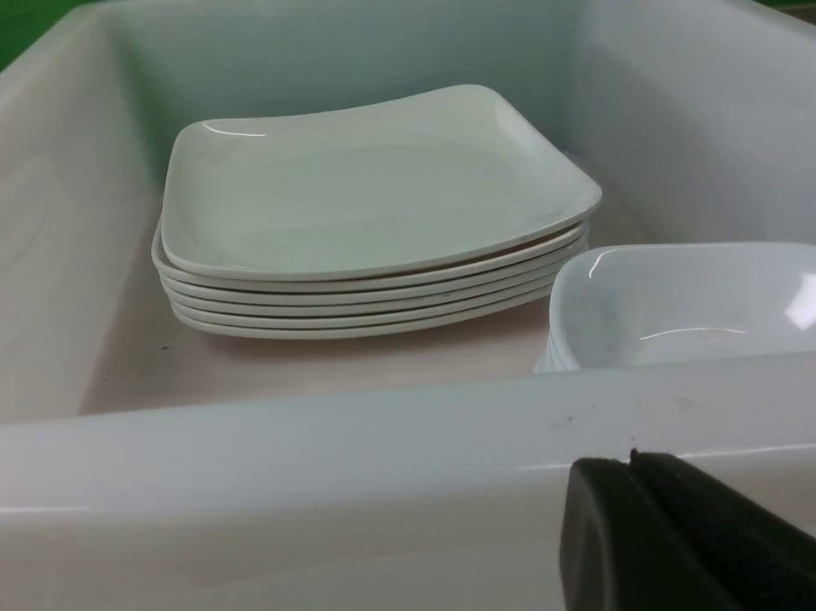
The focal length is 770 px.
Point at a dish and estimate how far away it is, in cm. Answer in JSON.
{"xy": [420, 179], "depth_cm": 49.5}
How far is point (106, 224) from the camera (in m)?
0.469
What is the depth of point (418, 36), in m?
0.564
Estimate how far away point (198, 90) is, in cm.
57.9
